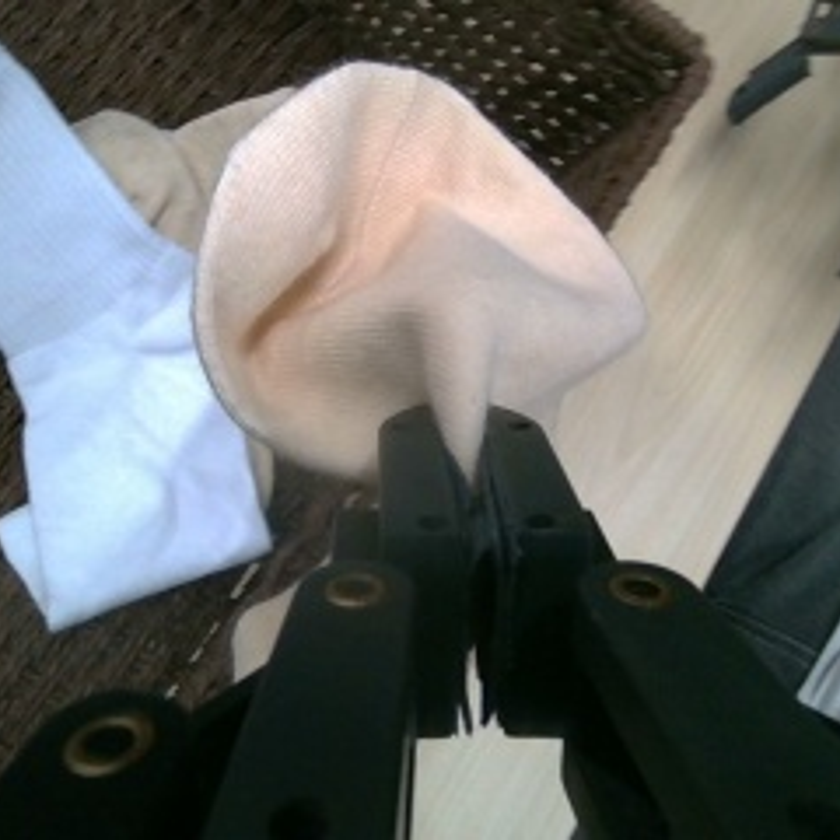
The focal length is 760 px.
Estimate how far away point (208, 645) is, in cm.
28.9
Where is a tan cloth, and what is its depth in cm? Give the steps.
Location: (414, 281)
Edges: (248, 430), (523, 155)
Span in the image = √((523 - 248)² + (430 - 155)²) = 389 px
Physical span ≈ 6.3 cm
Distance = focal length · physical span / span in the image = 760 · 6.3 / 389 = 12.3 cm
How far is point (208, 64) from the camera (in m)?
0.318
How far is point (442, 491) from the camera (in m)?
0.089
